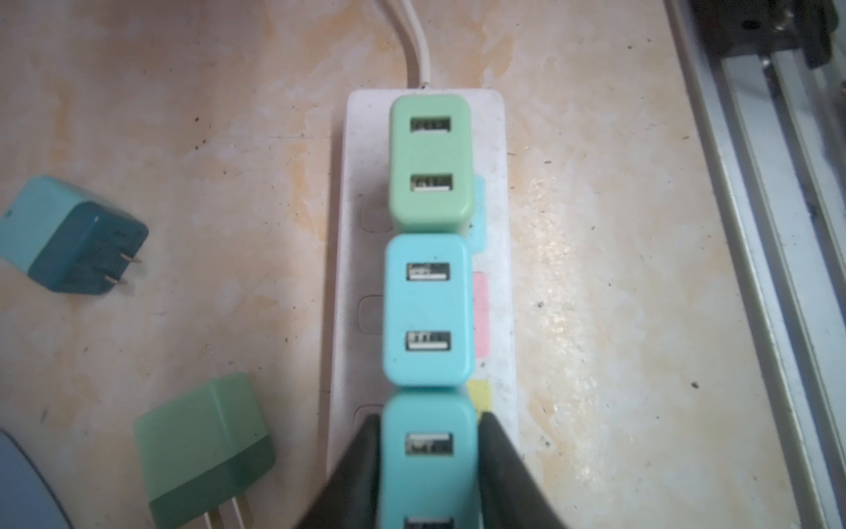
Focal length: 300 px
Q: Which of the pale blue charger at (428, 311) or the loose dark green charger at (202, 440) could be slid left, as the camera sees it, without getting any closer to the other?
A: The loose dark green charger.
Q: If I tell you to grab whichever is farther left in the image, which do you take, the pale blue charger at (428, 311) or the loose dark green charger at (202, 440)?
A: The loose dark green charger.
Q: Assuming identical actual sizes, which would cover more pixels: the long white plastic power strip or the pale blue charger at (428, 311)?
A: The pale blue charger.
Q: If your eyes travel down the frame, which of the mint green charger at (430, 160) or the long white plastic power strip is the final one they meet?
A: The long white plastic power strip.
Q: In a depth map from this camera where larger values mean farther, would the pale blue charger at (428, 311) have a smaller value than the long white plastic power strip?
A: Yes.
